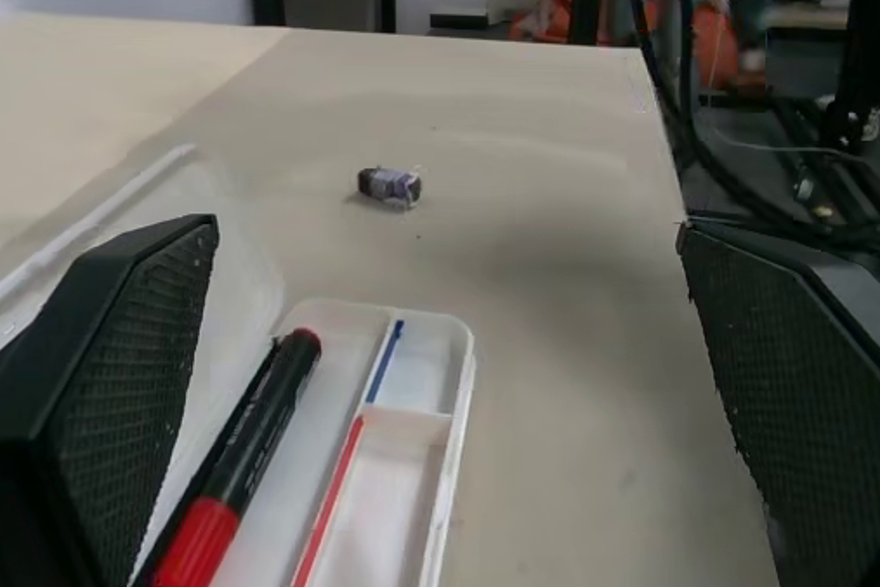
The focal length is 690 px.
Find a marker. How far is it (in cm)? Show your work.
Position in the image: (214, 518)
Edges: (217, 464), (258, 484)
Span in the image = √((258 - 217)² + (484 - 464)²) = 46 px
True span ≈ 1.5 cm
Distance = focal length × true span / span in the image = 690 × 1.5 / 46 = 22.5 cm
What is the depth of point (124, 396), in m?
0.070
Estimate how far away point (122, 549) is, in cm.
7.0
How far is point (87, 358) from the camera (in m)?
0.063
